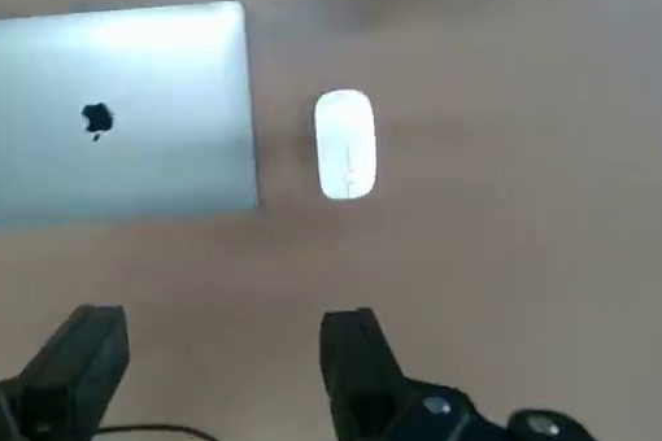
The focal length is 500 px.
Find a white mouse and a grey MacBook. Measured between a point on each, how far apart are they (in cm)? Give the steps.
White mouse: at (343, 114), depth: about 50.2 cm
Grey MacBook: at (98, 117), depth: about 50.1 cm
Difference in the image plane: about 24.5 cm
Depth difference = 50.2 - 50.1 = 0.1 cm
Total distance = sqrt(difference in the image plane^2 + depth difference^2) = sqrt(24.5^2 + 0.1^2) = 24.5 cm
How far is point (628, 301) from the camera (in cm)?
56.2
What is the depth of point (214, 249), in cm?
53.9
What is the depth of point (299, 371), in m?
0.57
